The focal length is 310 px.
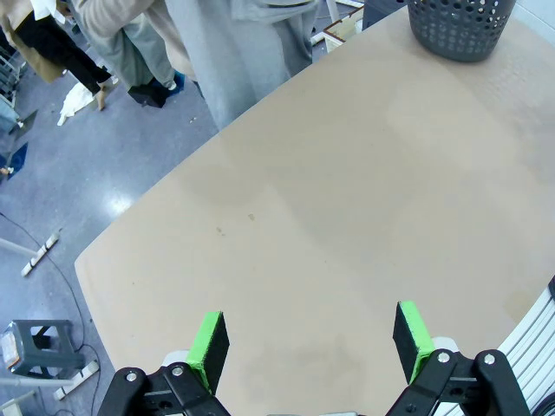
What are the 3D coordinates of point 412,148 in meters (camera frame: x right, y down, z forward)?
(0.221, -0.103, 0.469)

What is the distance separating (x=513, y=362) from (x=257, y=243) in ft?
1.442

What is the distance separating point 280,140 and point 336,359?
1.192ft

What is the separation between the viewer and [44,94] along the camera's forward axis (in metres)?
2.561

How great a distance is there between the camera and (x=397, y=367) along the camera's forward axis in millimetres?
368

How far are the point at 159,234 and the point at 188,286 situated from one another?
0.114 meters

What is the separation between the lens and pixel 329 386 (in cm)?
38.3

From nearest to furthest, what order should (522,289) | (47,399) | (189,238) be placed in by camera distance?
(522,289) < (189,238) < (47,399)

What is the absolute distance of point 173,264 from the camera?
0.507m

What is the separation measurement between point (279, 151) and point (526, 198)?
429 millimetres

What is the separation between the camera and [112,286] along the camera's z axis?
525 mm

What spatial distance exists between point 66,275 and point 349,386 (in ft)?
6.246

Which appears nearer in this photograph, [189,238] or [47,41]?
[189,238]

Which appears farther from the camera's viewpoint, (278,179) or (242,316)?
(278,179)

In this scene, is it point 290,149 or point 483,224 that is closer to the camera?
point 483,224

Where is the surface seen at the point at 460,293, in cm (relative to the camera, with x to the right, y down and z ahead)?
(25.9, 11.5, 37.8)

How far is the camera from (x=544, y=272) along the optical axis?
0.345 meters

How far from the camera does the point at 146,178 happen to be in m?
1.712

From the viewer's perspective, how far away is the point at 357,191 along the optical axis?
1.539ft

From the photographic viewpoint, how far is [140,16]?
4.834 feet

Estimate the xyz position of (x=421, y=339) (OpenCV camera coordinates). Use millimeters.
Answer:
(50, 44, 94)

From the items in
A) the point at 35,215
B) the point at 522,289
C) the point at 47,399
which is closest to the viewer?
the point at 522,289

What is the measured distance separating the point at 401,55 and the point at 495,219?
0.365 meters
